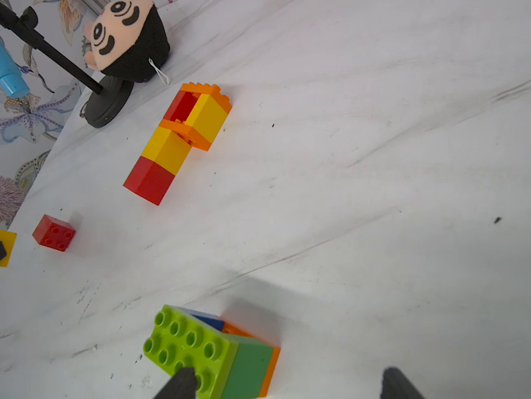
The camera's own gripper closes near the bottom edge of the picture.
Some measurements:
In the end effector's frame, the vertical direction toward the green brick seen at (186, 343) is down.
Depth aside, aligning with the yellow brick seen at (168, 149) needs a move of 13.6 cm left and 0.5 cm up.
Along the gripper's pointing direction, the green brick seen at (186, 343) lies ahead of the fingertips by 6.2 cm.
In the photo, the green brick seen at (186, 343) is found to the left of the gripper.
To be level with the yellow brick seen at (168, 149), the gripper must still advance 27.0 cm.
